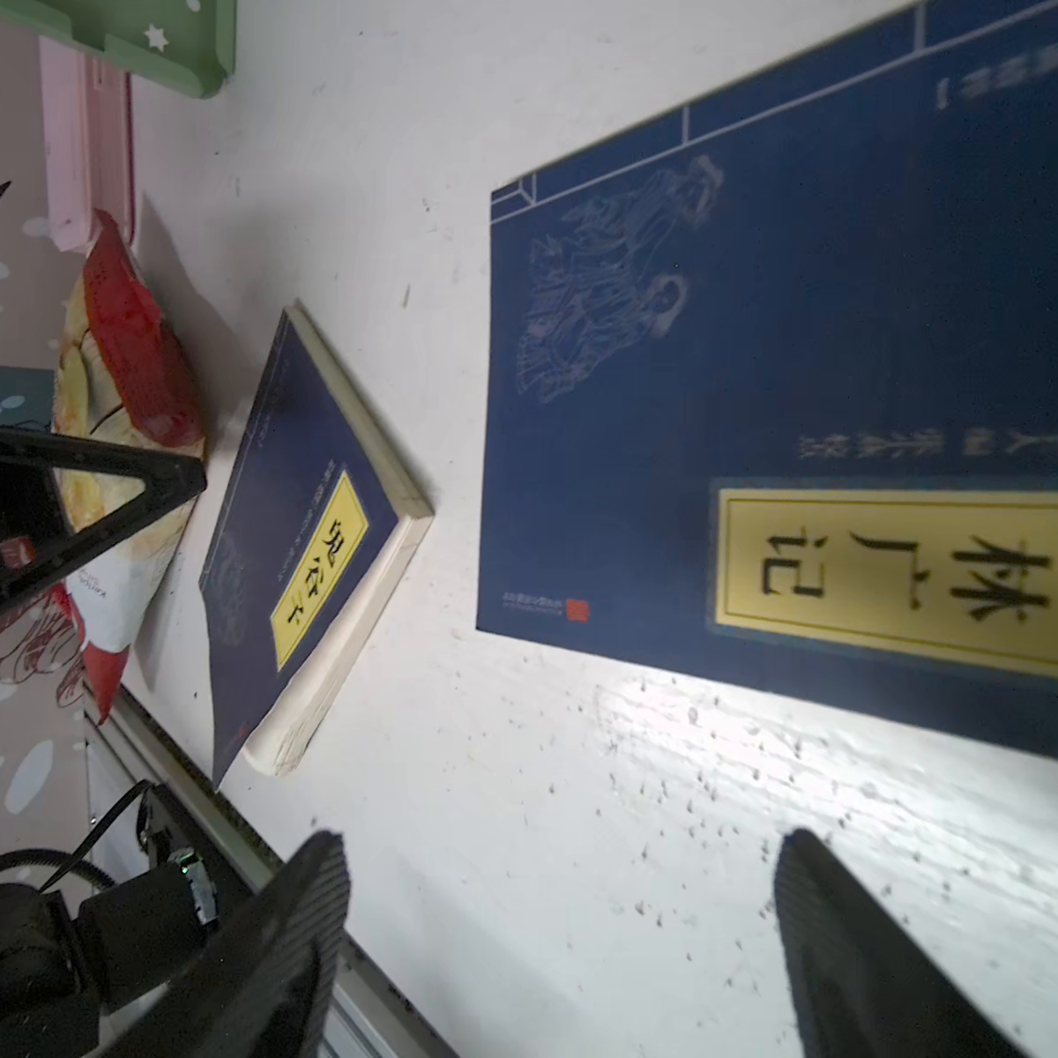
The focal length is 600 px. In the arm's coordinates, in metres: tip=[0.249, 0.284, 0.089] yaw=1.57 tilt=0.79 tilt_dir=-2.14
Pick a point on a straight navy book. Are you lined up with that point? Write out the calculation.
Straight navy book: at (957, 365)
Where the gripper would land if lowered vertically: (760, 717)
Offset right in the picture: about 0.041 m
Offset up in the picture: about 0.077 m
Picture right, in the arm's axes = (cos(yaw), sin(yaw)) = (cos(1.57), sin(1.57)) = (0.001, 1.000)
Picture up, in the arm's axes = (-sin(yaw), cos(yaw)) = (-1.000, 0.001)
Move = offset right * picture right + offset up * picture up = 0.041 * (0.001, 1.000) + 0.077 * (-1.000, 0.001) = (-0.077, 0.041) m
Goal = tip + move = (0.249, 0.284) + (-0.077, 0.041) = (0.172, 0.325) m
Distance to move = sqrt((-0.077)^2 + 0.041^2) = 0.087 m
Lined up (within 0.02 m)? 0.087 >= 0.02, so no
